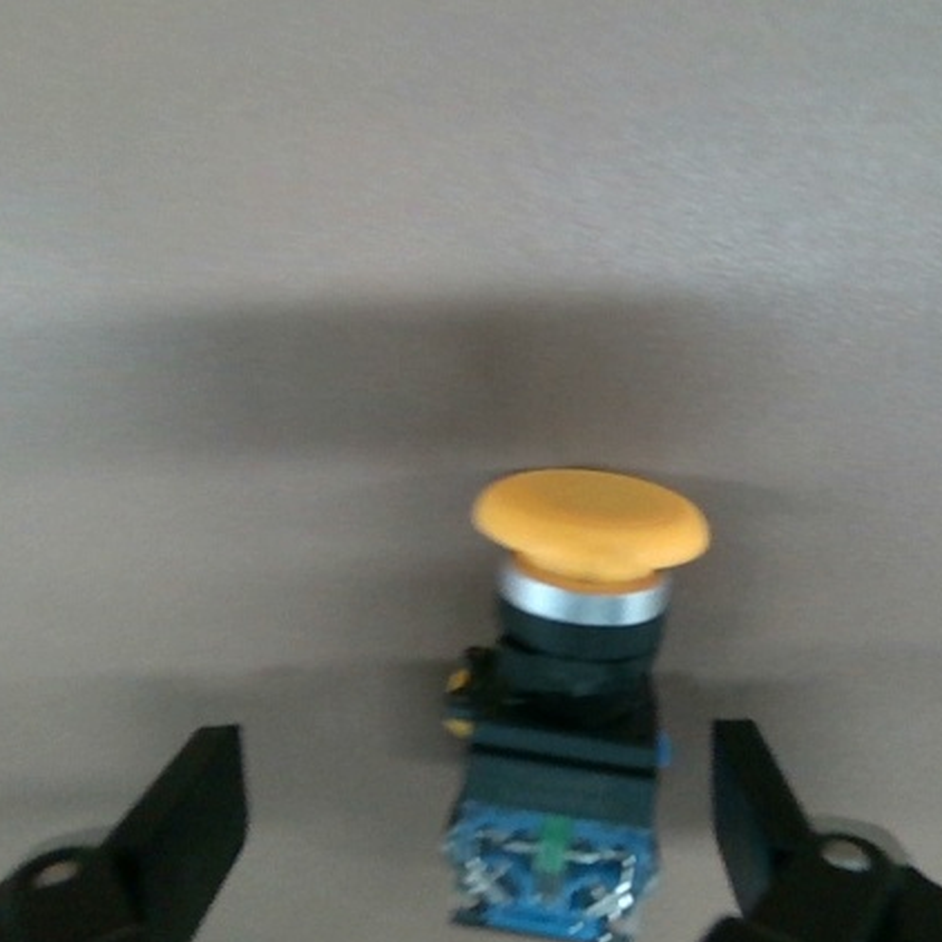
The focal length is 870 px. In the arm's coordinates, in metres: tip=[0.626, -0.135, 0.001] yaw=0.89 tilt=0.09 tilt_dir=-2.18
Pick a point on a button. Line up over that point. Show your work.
Button: pixel (572, 715)
Going straight down, the gripper lands at: (477, 744)
Error right in the picture ≈ 0.019 m
Error up in the picture ≈ 0.015 m
Picture right, in the arm's axes = (cos(yaw), sin(yaw)) = (cos(0.89), sin(0.89)) = (0.629, 0.777)
Picture up, in the arm's axes = (-sin(yaw), cos(yaw)) = (-0.777, 0.629)
Move = error right × picture right + error up × picture up = 0.019 × (0.629, 0.777) + 0.015 × (-0.777, 0.629) = (0.000, 0.024) m
Goal = tip + move = (0.626, -0.135) + (0.000, 0.024) = (0.626, -0.111) m
Distance to move = √(0.000² + 0.024²) = 0.024 m
Lined up to begin with (within 0.02 m)? 0.024 ≥ 0.02, so no
